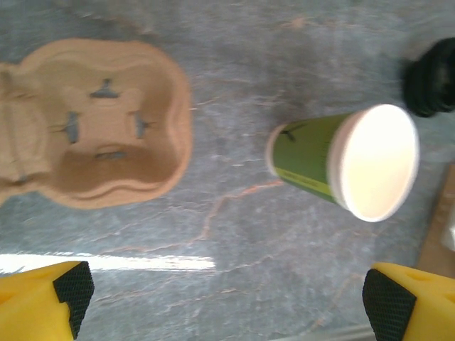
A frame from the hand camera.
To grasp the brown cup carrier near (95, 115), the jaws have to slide left.
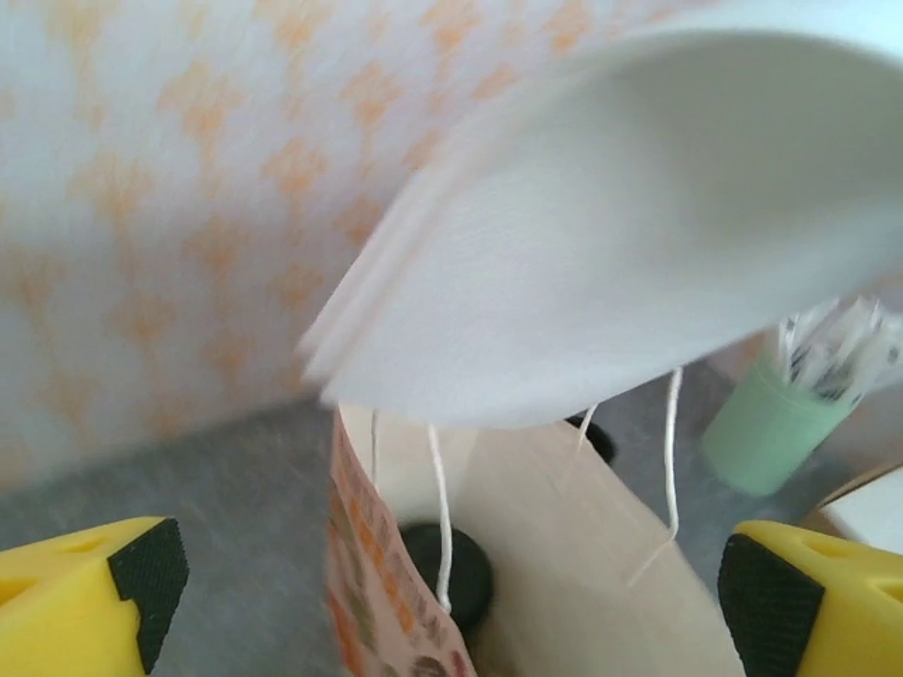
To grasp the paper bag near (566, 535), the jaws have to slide right.
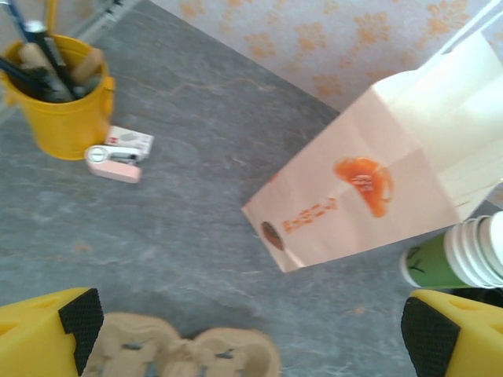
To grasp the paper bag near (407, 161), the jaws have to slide right.
